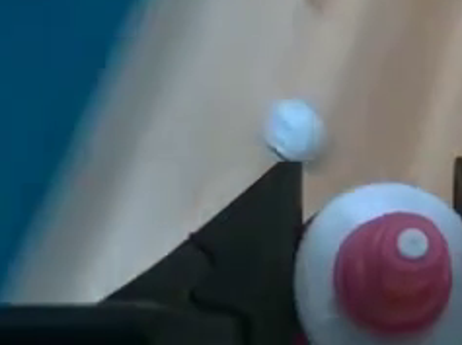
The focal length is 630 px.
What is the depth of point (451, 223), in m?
0.087
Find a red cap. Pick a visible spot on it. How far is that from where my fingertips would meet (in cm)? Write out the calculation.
Where the fingertips would meet: at (386, 193), depth ≈ 11.0 cm
Red cap: at (390, 273), depth ≈ 7.8 cm
Ahead = object depth − fingertip depth = 7.8 − 11.0 = -3.2 cm
Right of the fingertips ≈ -0.2 cm
Down from the fingertips ≈ 0.5 cm
Straight-line distance = √(ahead² + right² + down²) = √((-3.2)² + (-0.2)² + 0.5²) = 3.2 cm
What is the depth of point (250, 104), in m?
0.244
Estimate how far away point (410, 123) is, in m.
0.243
